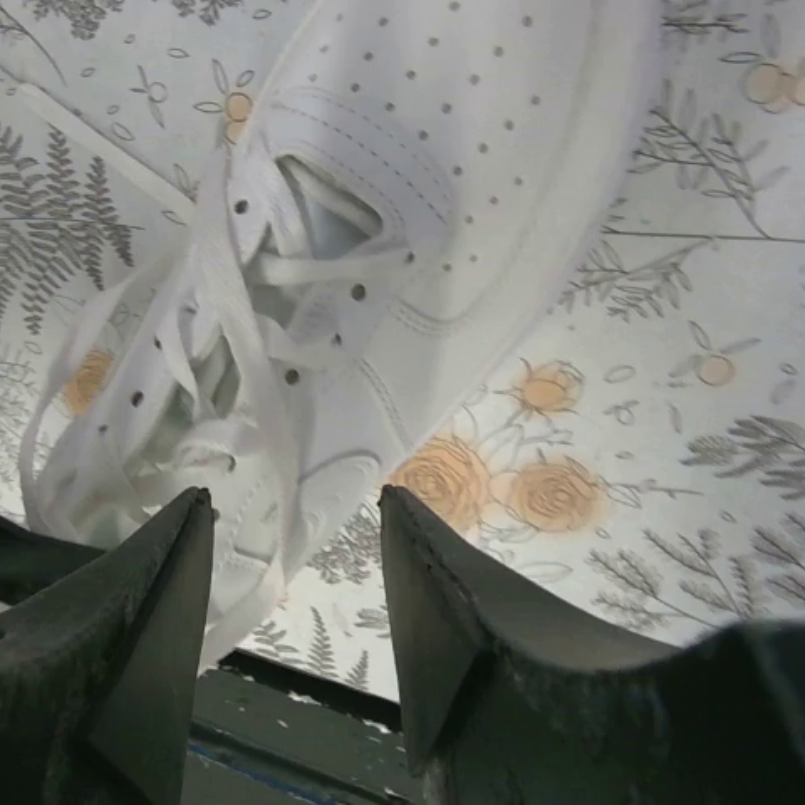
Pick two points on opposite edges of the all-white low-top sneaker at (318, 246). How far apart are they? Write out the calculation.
True span ≈ 9.4 cm
Opposite edges: (212, 164), (484, 374)
Apparent span = √((484 − 212)² + (374 − 164)²) = 344 px
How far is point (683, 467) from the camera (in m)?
0.23
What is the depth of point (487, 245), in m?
0.17
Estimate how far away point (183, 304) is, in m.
0.17
